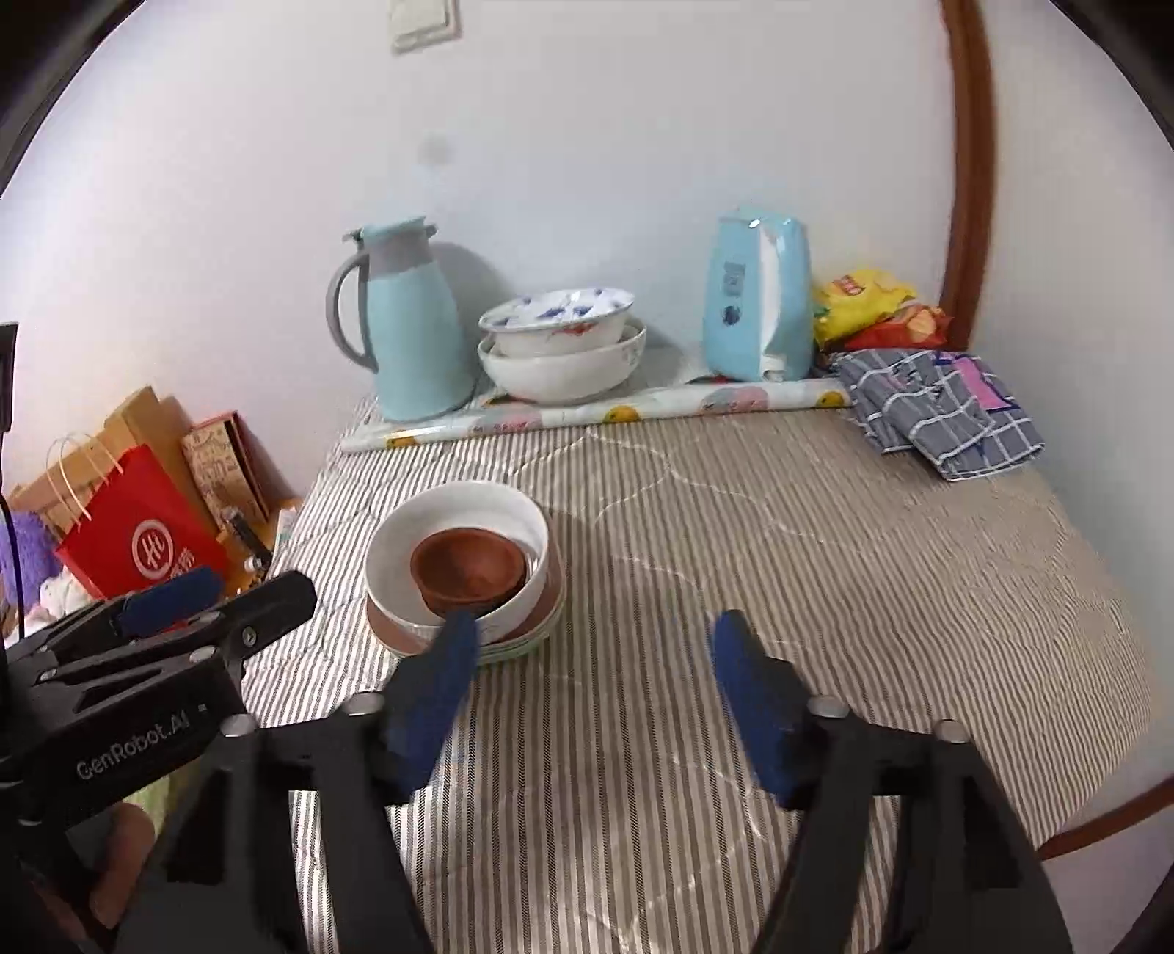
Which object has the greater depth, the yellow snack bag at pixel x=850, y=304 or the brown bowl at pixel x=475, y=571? The yellow snack bag is the more distant one.
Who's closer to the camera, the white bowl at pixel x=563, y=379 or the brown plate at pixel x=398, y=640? The brown plate, by the look of it.
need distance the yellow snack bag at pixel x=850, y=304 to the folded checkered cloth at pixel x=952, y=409 That's roughly 194 mm.
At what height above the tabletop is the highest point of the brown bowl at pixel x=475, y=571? It reaches 73 mm.
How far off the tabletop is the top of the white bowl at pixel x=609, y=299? Its top is 112 mm up.
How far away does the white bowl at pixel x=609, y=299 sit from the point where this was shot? I'd say 521 mm.
